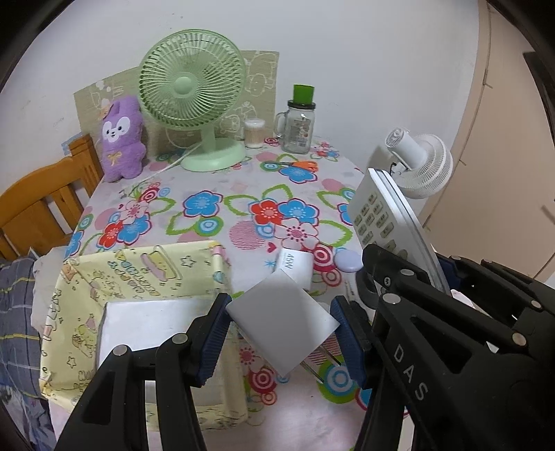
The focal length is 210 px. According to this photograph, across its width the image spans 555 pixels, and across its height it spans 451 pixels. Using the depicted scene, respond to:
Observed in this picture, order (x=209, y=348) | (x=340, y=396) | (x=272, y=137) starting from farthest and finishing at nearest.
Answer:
(x=272, y=137) → (x=340, y=396) → (x=209, y=348)

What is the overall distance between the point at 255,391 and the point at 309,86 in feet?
1.932

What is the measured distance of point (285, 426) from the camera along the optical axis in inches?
6.12

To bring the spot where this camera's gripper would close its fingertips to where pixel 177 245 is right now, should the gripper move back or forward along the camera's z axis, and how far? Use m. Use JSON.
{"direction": "forward", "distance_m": 0.049}

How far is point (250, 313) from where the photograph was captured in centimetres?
9.8

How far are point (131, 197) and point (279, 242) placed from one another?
0.344 meters

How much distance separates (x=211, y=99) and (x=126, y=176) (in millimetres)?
306

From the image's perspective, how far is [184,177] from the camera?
0.433m

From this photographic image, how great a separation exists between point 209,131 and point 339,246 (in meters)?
0.392

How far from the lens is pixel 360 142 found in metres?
0.733

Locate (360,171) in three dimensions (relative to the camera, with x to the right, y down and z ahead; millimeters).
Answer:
(208, -183, 501)

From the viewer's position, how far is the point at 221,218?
1.142 feet

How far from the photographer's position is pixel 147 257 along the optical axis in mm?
174

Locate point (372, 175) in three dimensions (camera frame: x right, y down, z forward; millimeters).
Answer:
(63, -45, 129)

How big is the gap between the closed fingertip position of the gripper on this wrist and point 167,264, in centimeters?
12.1

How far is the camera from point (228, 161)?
0.463m

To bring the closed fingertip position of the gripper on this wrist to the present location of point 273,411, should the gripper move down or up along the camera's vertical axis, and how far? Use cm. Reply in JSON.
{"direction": "down", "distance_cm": 13.6}

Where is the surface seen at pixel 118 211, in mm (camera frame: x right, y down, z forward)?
(-338, -66, 350)

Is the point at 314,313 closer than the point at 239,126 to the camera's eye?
Yes

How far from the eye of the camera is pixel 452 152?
33.10 inches

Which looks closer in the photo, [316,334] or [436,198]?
[316,334]

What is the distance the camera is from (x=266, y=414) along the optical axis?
164mm

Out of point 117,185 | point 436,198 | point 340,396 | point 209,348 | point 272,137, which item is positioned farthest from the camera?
point 436,198

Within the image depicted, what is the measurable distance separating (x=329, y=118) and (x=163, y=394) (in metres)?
0.772

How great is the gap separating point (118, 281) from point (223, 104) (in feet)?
1.121

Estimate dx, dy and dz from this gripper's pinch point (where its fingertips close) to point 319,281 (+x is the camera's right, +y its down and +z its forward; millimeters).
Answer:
(53, 17, 148)

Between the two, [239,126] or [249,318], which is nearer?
[249,318]
